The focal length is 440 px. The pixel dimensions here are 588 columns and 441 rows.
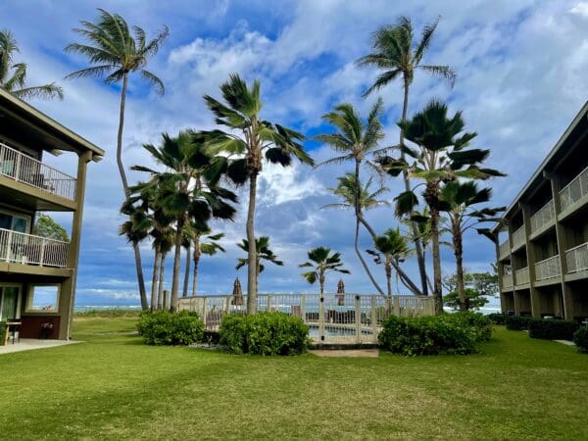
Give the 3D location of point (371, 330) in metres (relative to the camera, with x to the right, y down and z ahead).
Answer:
(2.53, 3.59, 14.43)

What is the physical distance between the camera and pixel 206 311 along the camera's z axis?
53.3ft

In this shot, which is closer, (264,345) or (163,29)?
(264,345)

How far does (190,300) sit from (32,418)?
11554 mm

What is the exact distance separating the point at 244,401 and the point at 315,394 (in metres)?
1.23

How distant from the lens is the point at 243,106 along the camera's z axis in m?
16.2

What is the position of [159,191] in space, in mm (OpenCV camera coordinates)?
(-5829, -1251, 19188)

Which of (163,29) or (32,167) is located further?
(163,29)

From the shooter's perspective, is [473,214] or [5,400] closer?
[5,400]

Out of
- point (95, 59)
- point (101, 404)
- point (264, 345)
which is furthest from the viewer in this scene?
point (95, 59)

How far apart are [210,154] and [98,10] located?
15.4 m

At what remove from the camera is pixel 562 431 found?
208 inches

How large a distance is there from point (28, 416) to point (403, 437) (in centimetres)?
471

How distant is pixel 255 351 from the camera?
12789 millimetres

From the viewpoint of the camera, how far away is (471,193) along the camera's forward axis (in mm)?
16781

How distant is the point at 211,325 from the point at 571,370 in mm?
11059

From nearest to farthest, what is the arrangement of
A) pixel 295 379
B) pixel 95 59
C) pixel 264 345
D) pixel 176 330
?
pixel 295 379, pixel 264 345, pixel 176 330, pixel 95 59

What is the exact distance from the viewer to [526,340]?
1752 centimetres

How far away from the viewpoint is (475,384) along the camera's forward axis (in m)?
8.08

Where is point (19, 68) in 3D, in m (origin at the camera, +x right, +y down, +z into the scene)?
(-17.73, -9.83, 28.61)

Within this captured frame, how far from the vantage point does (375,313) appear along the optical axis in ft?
46.9

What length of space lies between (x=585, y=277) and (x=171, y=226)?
20.4 metres

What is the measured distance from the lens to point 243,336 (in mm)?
13055
